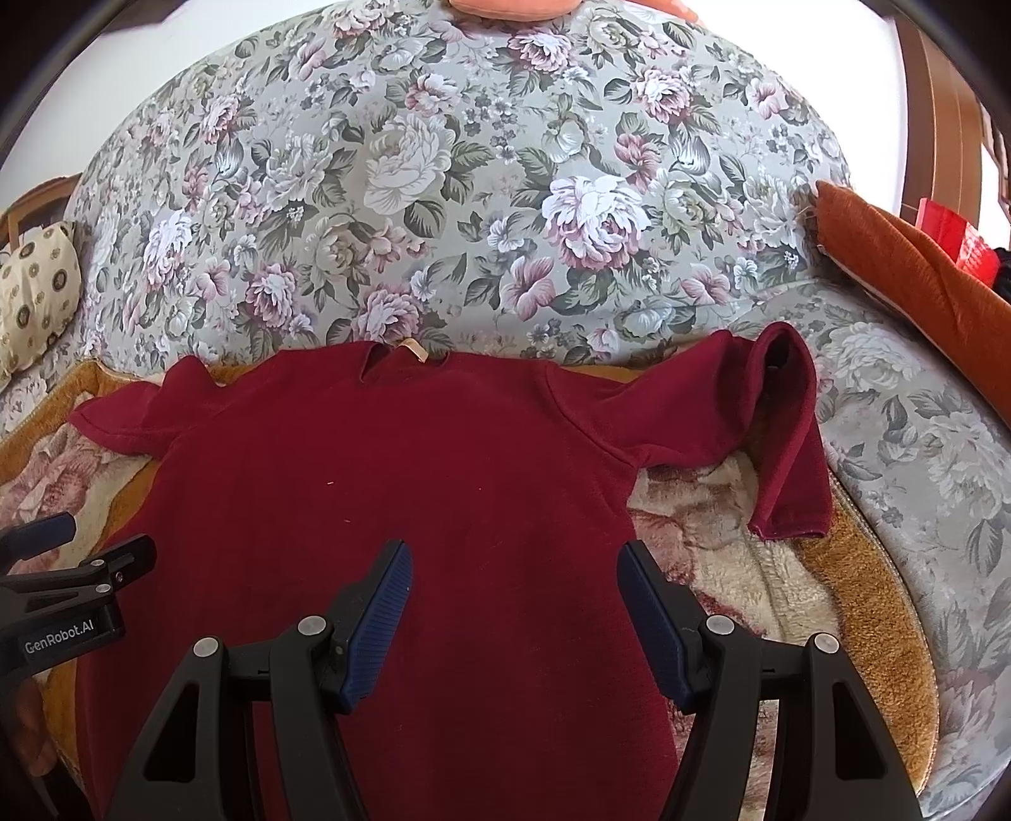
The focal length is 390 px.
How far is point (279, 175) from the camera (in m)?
0.342
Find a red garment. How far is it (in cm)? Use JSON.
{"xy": [514, 702], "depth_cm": 13.8}
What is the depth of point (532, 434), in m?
0.281
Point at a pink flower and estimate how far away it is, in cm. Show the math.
Location: (528, 292)
Endpoints: (500, 288), (555, 288)
Span in pixels = 555 - 500 = 55 px
Physical span: about 5.7 cm
Distance = focal length * physical span / span in pixels = 390 * 5.7 / 55 = 40.4 cm
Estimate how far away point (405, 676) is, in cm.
14.5
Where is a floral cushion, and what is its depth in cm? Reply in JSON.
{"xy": [591, 184], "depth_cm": 35.8}
